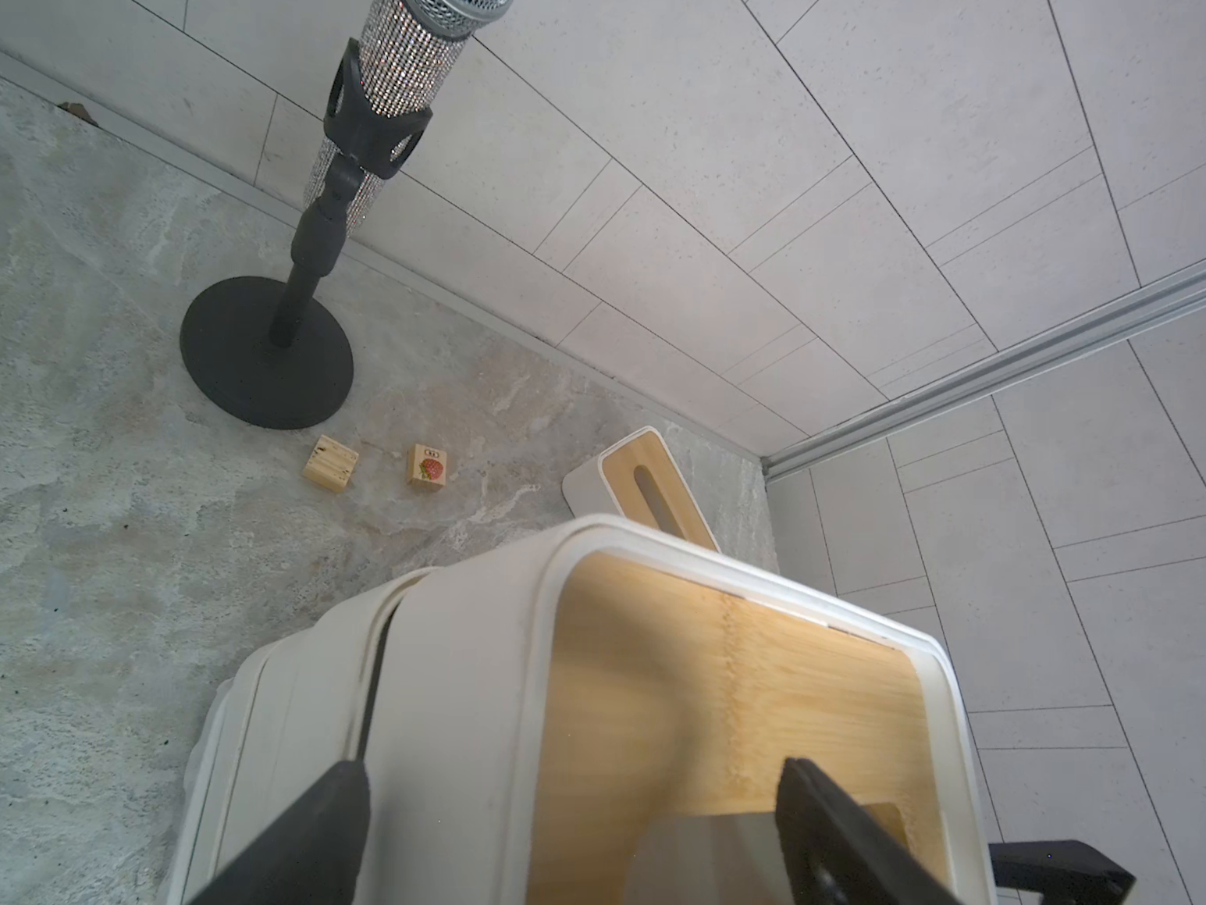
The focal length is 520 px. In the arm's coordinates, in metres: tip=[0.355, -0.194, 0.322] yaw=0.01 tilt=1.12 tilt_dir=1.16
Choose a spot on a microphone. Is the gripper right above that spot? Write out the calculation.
Microphone: pixel (410, 35)
Spot straight below the gripper: (578, 775)
Gap right in the image: about -0.051 m
Gap up in the image: about 0.259 m
Image right, in the arm's axes = (cos(yaw), sin(yaw)) = (cos(0.01), sin(0.01)) = (1.000, 0.010)
Image up, in the arm's axes = (-sin(yaw), cos(yaw)) = (-0.010, 1.000)
Move = gap right * image right + gap up * image up = -0.051 * (1.000, 0.010) + 0.259 * (-0.010, 1.000) = (-0.054, 0.258) m
Target = tip + move = (0.355, -0.194) + (-0.054, 0.258) = (0.301, 0.064) m
Distance to move = sqrt((-0.054)^2 + 0.258^2) = 0.264 m
Lined up (within 0.02 m)? 0.264 >= 0.02, so no
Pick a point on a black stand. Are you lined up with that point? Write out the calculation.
Black stand: pixel (269, 351)
Spot straight below the gripper: (578, 775)
Gap right in the image: about -0.051 m
Gap up in the image: about 0.258 m
Image right, in the arm's axes = (cos(yaw), sin(yaw)) = (cos(0.01), sin(0.01)) = (1.000, 0.010)
Image up, in the arm's axes = (-sin(yaw), cos(yaw)) = (-0.010, 1.000)
Move = gap right * image right + gap up * image up = -0.051 * (1.000, 0.010) + 0.258 * (-0.010, 1.000) = (-0.054, 0.257) m
Target = tip + move = (0.355, -0.194) + (-0.054, 0.257) = (0.301, 0.063) m
Distance to move = sqrt((-0.054)^2 + 0.257^2) = 0.263 m
Lined up (within 0.02 m)? 0.263 >= 0.02, so no
